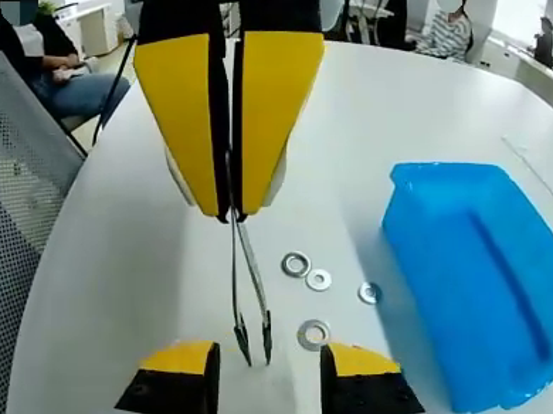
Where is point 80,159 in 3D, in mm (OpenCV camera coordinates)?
(-208, -51, 267)

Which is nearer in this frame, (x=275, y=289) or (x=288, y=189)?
(x=275, y=289)

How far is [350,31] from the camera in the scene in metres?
2.00

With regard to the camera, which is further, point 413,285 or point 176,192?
point 176,192

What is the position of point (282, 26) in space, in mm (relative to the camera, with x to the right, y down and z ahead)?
(2, -46, 66)

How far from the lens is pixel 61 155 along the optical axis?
0.797 feet

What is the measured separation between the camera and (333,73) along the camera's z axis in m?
0.47

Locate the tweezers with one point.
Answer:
(267, 329)

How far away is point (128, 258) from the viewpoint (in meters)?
0.19

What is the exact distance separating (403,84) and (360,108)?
0.17 m

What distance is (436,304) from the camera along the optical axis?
0.485 feet

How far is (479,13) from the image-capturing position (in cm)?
274.2

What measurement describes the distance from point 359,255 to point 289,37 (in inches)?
6.48

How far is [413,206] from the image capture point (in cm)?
16.9

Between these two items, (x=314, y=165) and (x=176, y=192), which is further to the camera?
(x=314, y=165)

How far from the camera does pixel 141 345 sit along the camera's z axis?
145mm

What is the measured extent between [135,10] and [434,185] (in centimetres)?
21.5

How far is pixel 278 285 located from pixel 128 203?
141mm
